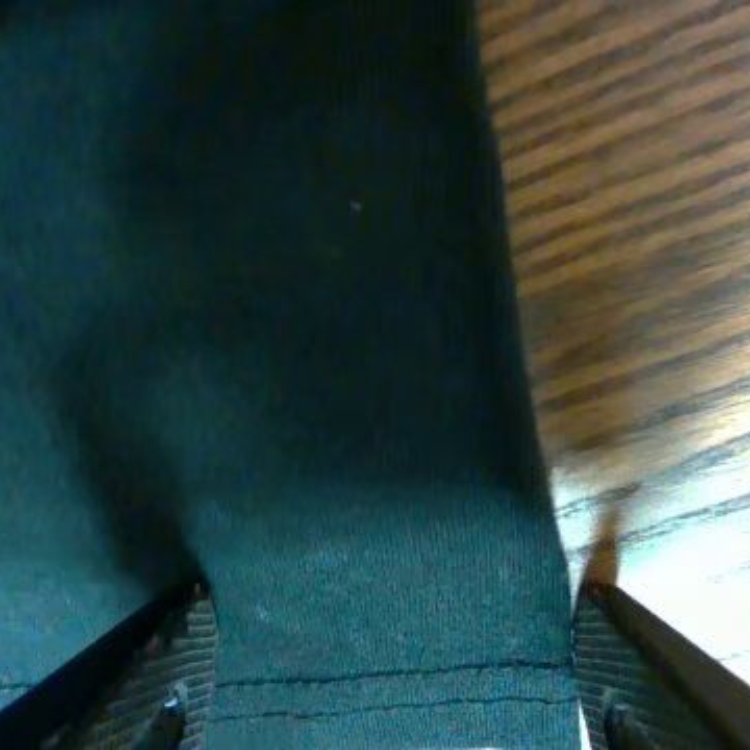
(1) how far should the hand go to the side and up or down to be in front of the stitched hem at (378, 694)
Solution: 0.002m to the left; 0.009m down.
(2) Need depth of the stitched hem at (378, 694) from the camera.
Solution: Approx. 0.094m.
